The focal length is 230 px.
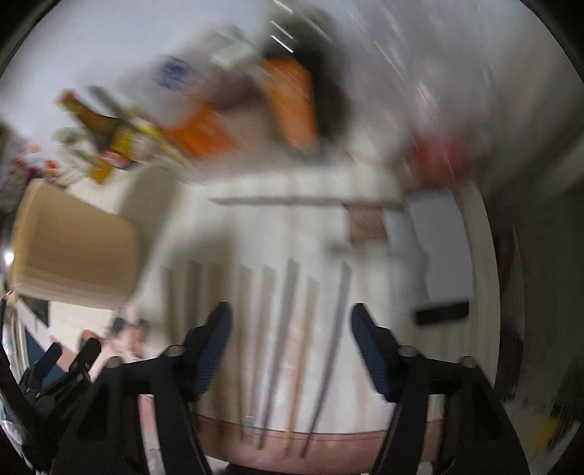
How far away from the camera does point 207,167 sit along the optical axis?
26.8 centimetres

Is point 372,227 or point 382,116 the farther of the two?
point 372,227

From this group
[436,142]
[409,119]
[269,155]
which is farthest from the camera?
[269,155]

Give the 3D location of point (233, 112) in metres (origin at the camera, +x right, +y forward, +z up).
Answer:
(-0.056, 0.188, 0.132)

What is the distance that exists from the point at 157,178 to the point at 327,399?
405 millimetres

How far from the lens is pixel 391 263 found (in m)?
0.23

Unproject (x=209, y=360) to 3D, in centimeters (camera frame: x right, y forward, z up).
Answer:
(-3.4, 8.2, -4.6)

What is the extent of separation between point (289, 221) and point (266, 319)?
0.370 feet

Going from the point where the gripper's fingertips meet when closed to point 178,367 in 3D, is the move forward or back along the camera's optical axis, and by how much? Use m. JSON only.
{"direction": "back", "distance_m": 0.061}

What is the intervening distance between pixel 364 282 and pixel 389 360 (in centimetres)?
15.8

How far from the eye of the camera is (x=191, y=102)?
0.655 ft

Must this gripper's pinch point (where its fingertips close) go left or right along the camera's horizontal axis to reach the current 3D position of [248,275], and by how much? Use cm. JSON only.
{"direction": "left", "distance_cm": 4.8}

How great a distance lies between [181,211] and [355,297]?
25.5 centimetres

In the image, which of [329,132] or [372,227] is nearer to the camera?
[329,132]

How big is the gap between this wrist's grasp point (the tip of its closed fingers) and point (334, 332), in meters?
0.11

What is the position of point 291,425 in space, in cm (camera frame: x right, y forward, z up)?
(0.1, 19.7, -19.9)

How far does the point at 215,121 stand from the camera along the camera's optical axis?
23.7 cm

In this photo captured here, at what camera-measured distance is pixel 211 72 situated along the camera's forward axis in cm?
19.8

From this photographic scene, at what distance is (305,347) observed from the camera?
22.0 centimetres

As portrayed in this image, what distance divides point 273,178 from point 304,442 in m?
0.33

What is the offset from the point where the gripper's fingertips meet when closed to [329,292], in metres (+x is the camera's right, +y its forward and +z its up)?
(0.040, 0.101, -0.010)

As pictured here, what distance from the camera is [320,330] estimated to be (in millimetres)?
222

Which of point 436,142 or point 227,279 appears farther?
point 227,279

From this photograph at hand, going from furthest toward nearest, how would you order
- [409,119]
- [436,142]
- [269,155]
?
[269,155] > [436,142] > [409,119]

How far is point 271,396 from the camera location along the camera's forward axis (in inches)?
8.30

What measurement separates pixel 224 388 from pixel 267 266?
0.510ft

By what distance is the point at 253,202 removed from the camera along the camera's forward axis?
273 mm
